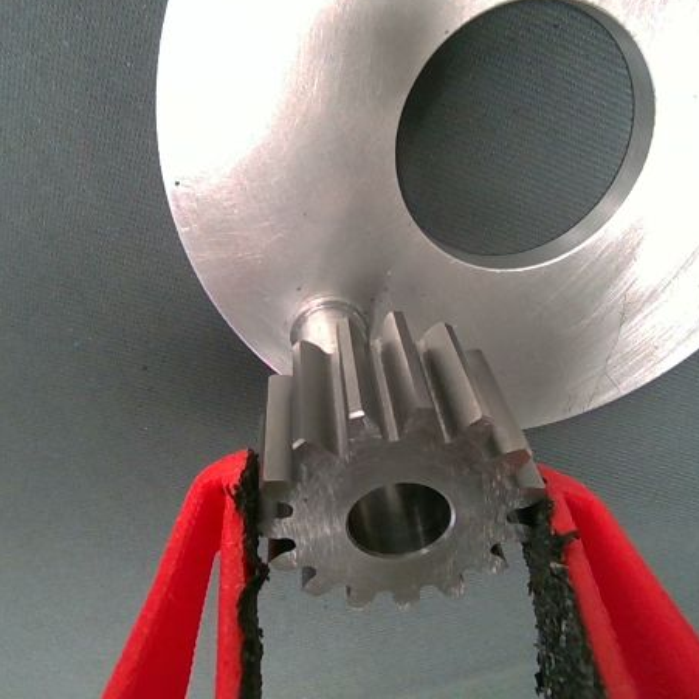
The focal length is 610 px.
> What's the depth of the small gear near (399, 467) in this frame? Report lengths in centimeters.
8.0
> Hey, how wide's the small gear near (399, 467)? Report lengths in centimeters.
3.6
